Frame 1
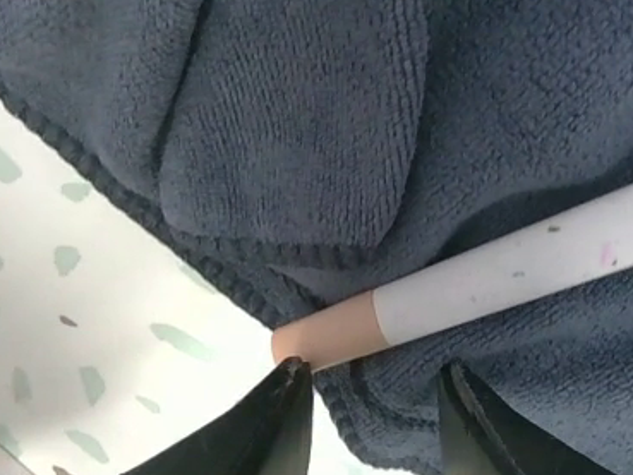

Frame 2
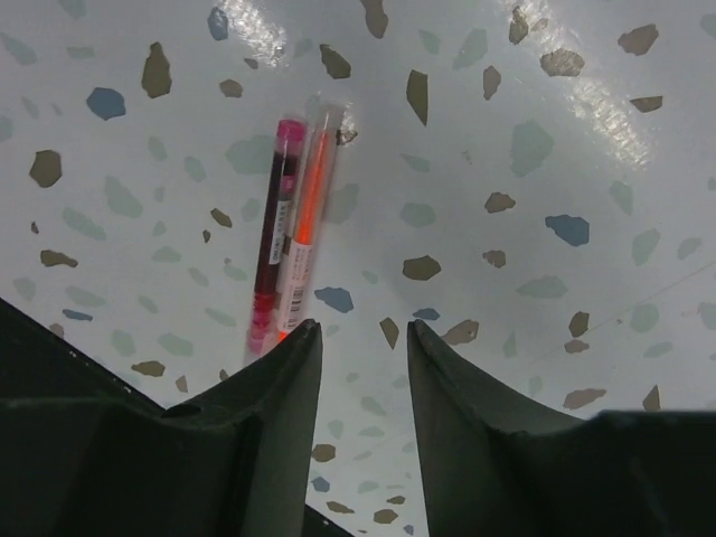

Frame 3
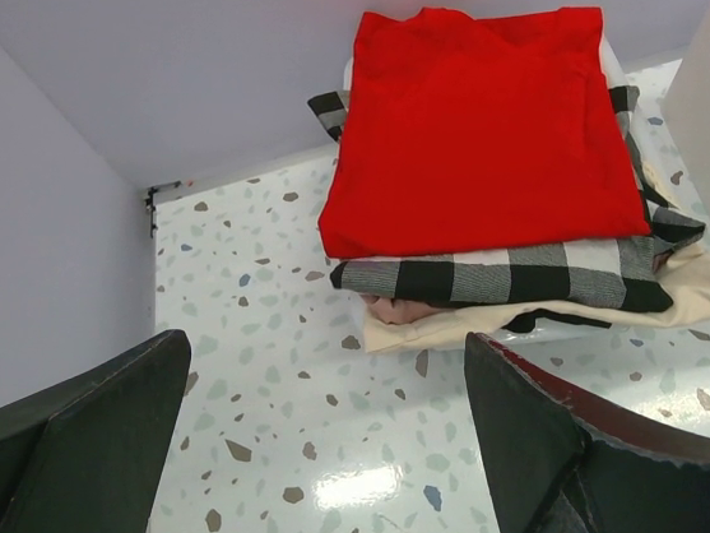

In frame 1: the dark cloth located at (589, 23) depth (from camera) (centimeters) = 10.3
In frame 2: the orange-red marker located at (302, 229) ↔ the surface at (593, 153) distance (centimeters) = 11.2
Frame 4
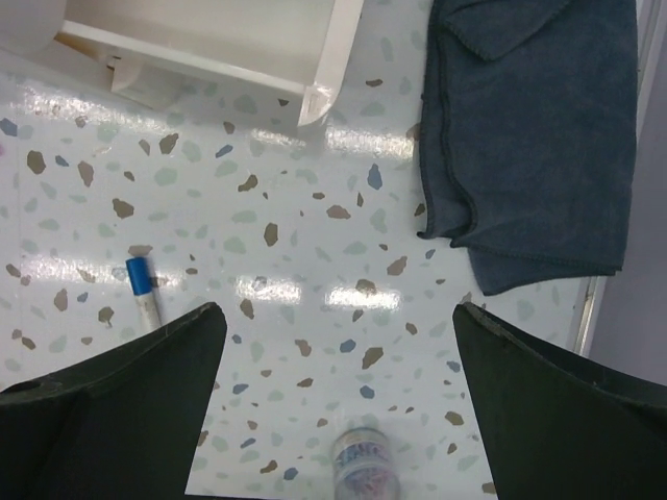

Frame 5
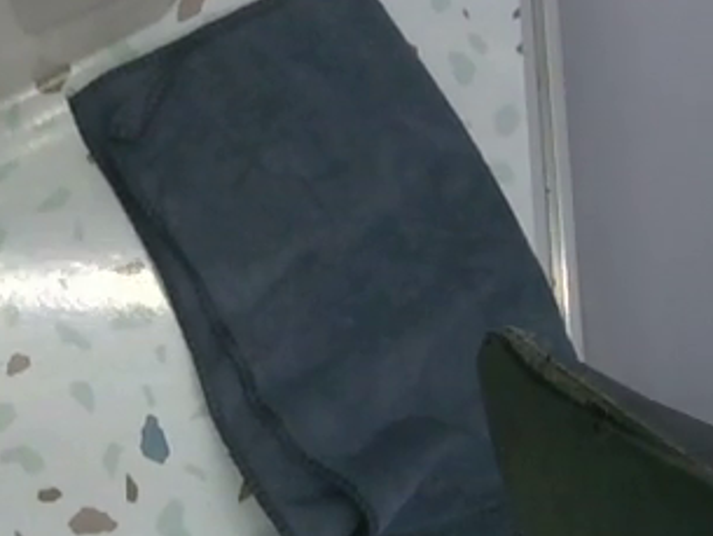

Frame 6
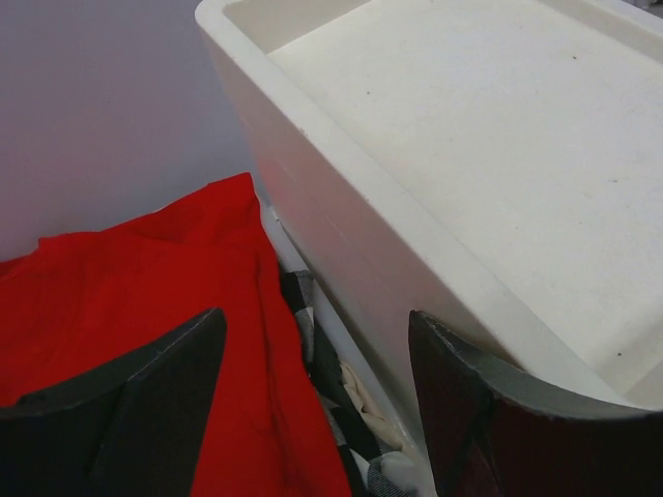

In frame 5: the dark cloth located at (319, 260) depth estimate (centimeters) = 43.2
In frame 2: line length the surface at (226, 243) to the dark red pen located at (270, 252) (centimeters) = 2.6
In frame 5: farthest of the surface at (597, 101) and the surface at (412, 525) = surface at (597, 101)
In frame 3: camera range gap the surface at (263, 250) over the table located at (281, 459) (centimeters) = 11.2
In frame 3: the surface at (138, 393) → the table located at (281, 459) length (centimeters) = 37.8
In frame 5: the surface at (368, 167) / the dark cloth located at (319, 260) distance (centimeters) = 5.2
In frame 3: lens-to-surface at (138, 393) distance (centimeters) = 11.1
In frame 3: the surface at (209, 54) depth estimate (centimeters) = 51.4
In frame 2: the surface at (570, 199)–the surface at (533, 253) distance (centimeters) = 2.6
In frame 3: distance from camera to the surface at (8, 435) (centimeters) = 7.2
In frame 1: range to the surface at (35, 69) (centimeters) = 13.1
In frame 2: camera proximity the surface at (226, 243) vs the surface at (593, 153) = surface at (593, 153)
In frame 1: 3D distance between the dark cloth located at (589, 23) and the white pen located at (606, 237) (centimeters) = 3.7
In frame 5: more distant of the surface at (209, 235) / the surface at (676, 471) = surface at (209, 235)
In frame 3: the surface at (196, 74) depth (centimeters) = 53.3
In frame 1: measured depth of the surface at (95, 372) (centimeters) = 20.4
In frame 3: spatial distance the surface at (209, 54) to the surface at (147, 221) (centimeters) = 24.6
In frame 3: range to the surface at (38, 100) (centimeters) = 50.3
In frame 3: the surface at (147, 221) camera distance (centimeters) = 65.3
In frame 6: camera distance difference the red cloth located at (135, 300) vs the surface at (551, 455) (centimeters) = 27.0
